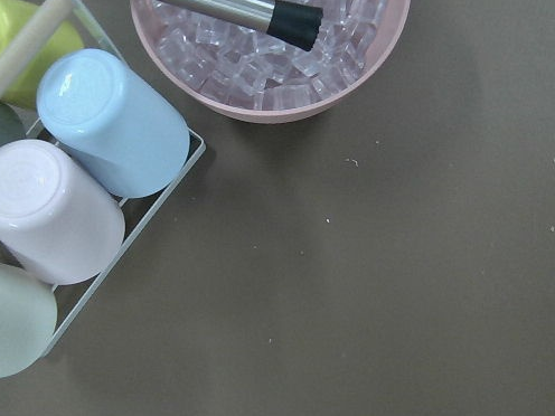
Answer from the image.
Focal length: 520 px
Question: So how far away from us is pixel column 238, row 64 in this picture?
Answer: Roughly 0.407 m.

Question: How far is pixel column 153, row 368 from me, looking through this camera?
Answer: Roughly 0.416 m.

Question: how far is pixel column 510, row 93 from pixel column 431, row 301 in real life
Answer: Roughly 0.191 m.

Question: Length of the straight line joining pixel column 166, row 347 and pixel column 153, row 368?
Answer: Roughly 0.019 m.

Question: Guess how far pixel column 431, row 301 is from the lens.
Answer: Roughly 0.424 m.

